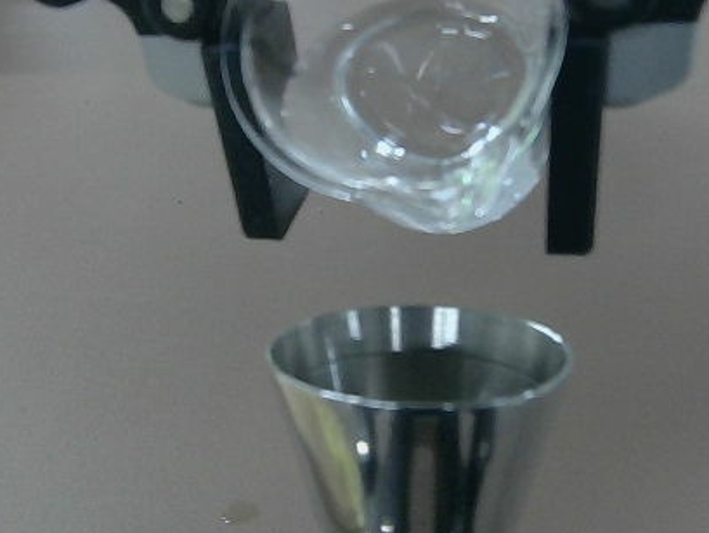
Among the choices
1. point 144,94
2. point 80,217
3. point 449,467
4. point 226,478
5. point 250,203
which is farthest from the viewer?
point 144,94

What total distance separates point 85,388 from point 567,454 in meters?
0.237

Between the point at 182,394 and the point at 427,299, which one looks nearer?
the point at 182,394

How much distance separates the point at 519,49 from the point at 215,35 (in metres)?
0.045

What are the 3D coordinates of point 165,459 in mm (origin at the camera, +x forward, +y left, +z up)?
(378, 87, -88)

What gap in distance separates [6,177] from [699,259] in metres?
0.455

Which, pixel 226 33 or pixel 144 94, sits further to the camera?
pixel 144 94

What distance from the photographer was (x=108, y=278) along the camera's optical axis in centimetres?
47.6

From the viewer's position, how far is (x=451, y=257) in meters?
0.473

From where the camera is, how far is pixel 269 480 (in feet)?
1.202

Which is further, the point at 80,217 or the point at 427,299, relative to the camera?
the point at 80,217

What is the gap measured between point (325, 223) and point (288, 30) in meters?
0.385

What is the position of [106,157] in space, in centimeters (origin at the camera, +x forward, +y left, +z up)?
(57.6, 17.8, 7.9)

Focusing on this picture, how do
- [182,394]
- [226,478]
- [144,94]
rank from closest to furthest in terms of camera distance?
[226,478]
[182,394]
[144,94]

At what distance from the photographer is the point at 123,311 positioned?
0.453m

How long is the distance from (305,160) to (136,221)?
413 mm

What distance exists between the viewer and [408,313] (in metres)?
0.148

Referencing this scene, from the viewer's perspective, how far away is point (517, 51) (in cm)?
11.4

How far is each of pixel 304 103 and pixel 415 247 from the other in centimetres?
36.2

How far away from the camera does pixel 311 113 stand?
0.123 m

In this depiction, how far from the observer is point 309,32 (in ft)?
0.392

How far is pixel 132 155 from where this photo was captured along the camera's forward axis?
0.574m

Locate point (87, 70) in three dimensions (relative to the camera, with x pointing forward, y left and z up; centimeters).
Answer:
(68.0, 22.9, 16.8)
